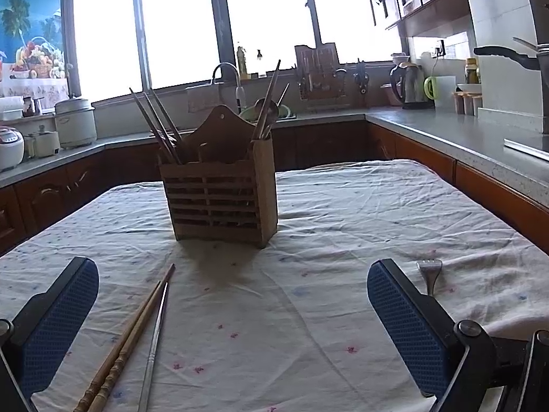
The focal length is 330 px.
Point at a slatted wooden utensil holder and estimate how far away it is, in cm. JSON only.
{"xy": [222, 197], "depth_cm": 42.2}
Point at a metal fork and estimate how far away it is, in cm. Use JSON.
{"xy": [429, 268], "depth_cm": 26.6}
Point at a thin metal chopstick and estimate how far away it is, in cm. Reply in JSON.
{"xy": [158, 325], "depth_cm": 27.1}
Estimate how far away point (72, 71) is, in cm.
247.0
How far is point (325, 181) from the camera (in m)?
0.650
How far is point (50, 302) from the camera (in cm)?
7.6
